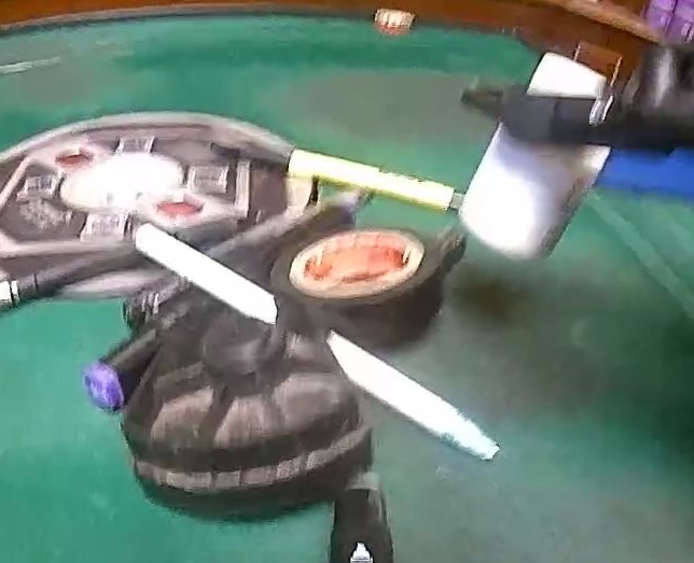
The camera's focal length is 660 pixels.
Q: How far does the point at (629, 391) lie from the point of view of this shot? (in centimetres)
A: I'd say 23.6 centimetres.
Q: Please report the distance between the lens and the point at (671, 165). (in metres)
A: Estimated at 0.193 metres.
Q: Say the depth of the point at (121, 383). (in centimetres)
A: Close to 19.2 centimetres.
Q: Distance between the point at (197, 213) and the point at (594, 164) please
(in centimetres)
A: Roughly 18.0 centimetres in a straight line.
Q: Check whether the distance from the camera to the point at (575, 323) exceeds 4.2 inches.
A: Yes
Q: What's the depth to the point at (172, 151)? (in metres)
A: It's 0.359 metres away.
